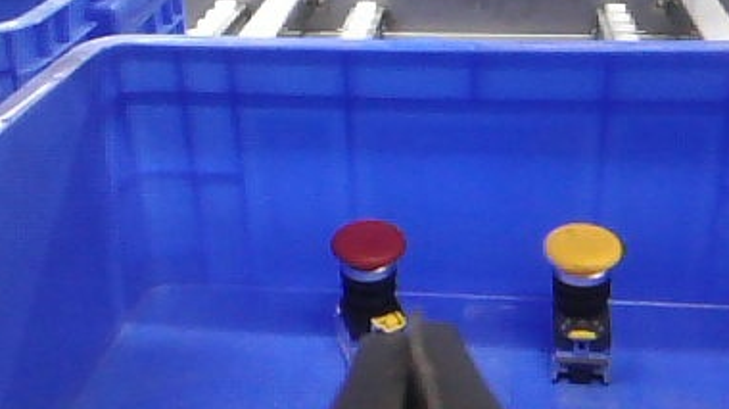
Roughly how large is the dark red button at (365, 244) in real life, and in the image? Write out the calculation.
Actual span: about 3.8 cm
Edge pixels: (330, 244), (405, 244)
Span in pixels = 405 - 330 = 75 px
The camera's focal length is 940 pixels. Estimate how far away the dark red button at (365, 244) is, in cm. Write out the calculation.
Distance = focal length * actual span / span in pixels = 940 * 3.8 / 75 = 47.6 cm
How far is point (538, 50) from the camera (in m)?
0.496
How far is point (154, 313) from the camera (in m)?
0.555
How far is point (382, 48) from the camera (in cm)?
50.5
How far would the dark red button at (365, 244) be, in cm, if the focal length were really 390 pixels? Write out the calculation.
Distance = focal length * actual span / span in pixels = 390 * 3.8 / 75 = 19.8 cm
